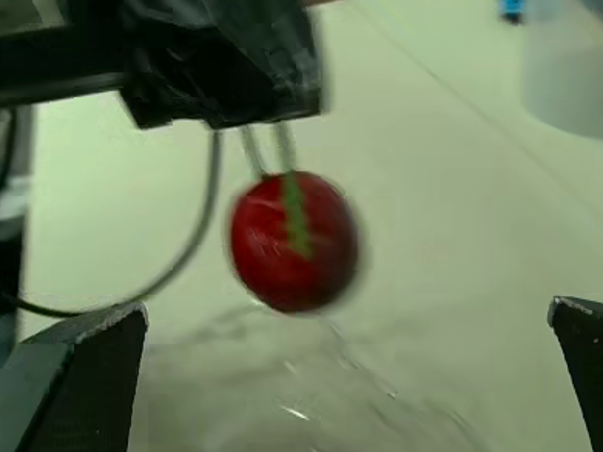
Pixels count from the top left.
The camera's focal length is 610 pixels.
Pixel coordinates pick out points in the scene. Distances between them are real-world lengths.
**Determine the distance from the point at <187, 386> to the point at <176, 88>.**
It's about 226 mm.

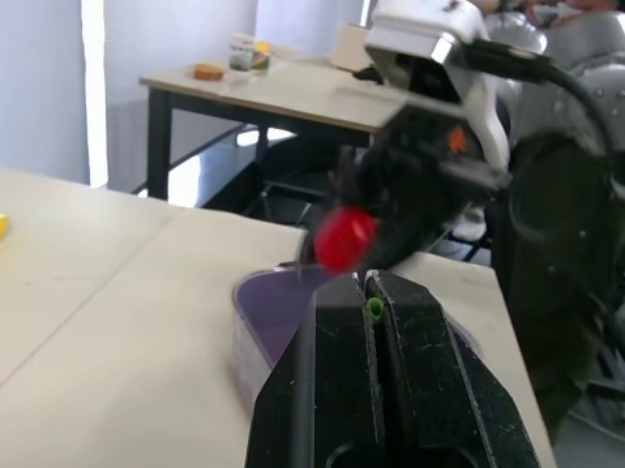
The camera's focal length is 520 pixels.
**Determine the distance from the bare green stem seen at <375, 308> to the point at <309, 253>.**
It's about 227 mm.

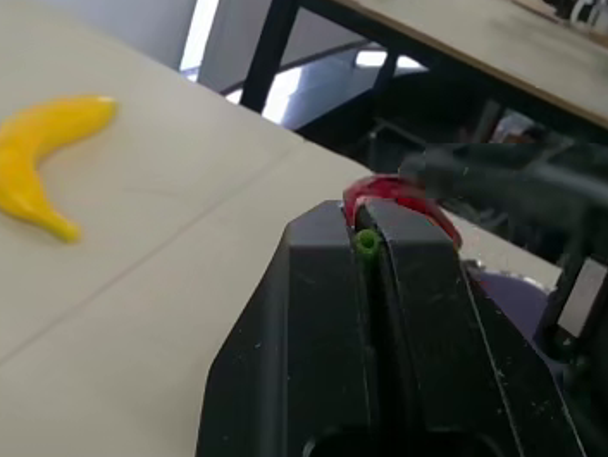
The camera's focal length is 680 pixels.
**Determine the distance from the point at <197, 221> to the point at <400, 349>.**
It's about 449 mm.

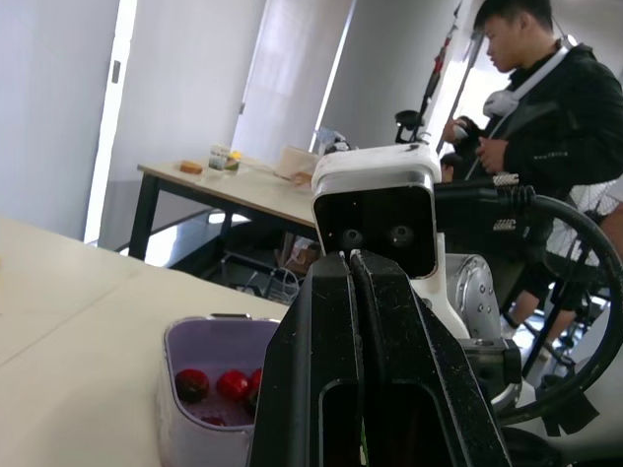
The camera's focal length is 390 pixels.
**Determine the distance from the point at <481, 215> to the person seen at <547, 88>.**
It's about 1080 mm.

